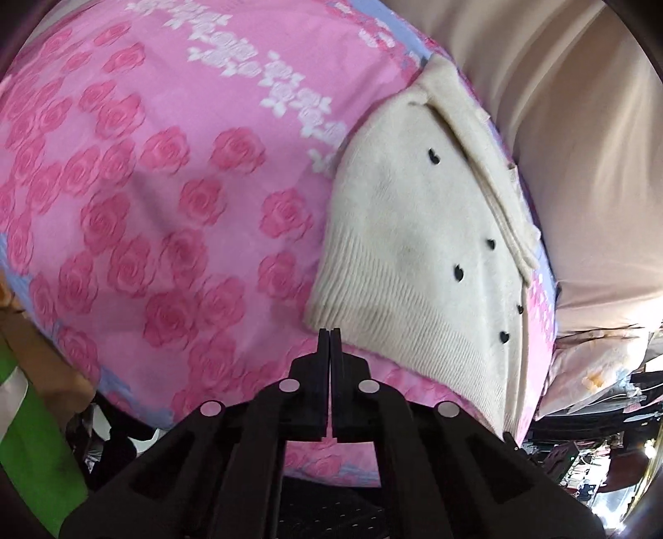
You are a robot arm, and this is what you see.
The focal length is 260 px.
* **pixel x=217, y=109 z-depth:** 15.0 centimetres
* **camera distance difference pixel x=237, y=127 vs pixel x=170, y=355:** 4.1 centimetres
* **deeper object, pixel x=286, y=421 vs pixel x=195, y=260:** Pixel x=195, y=260
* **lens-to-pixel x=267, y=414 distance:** 6.4 centimetres
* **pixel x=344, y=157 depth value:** 19.5 centimetres
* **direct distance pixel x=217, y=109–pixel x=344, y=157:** 11.1 centimetres
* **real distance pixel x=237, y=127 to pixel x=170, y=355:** 16.3 centimetres
